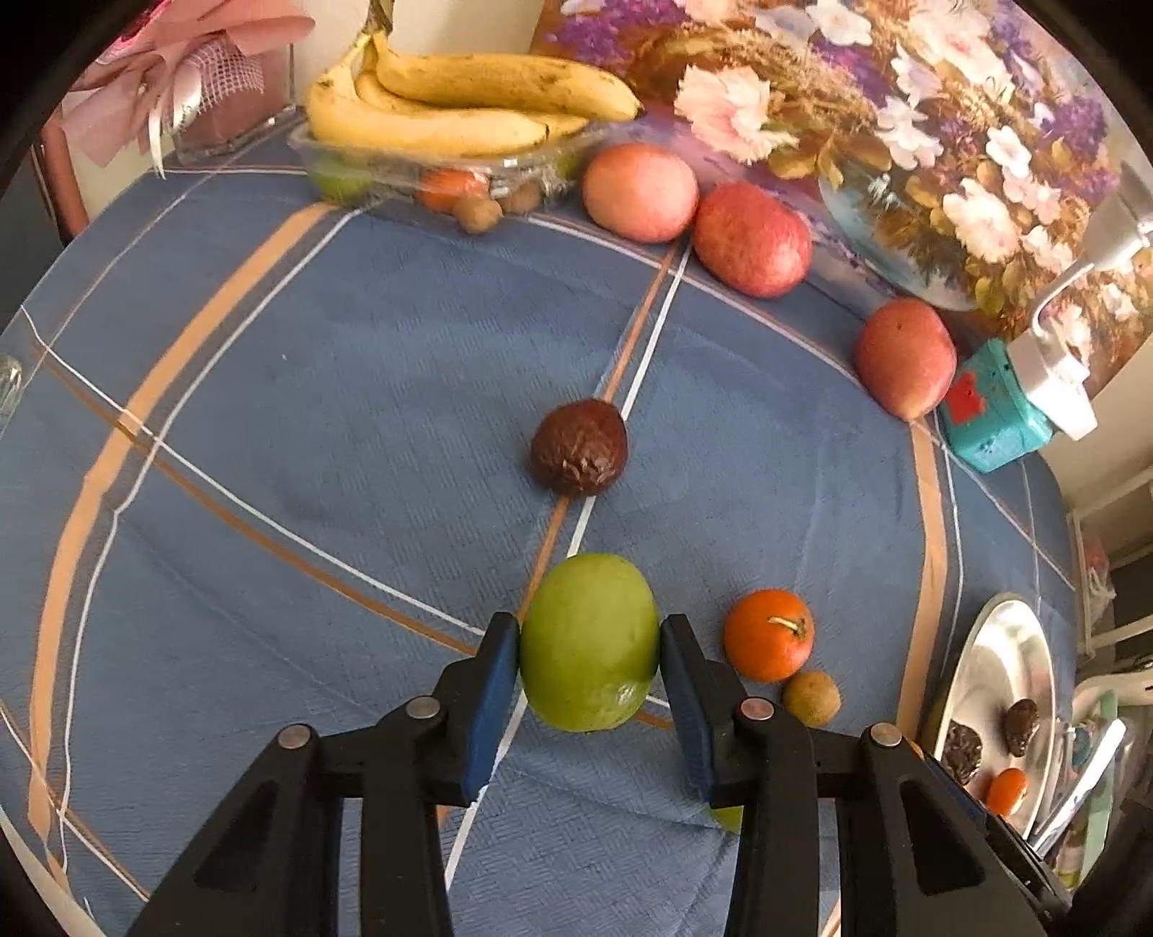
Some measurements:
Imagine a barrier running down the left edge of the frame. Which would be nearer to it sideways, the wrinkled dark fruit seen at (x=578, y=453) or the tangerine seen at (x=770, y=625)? the wrinkled dark fruit
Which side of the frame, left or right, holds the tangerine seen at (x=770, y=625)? right
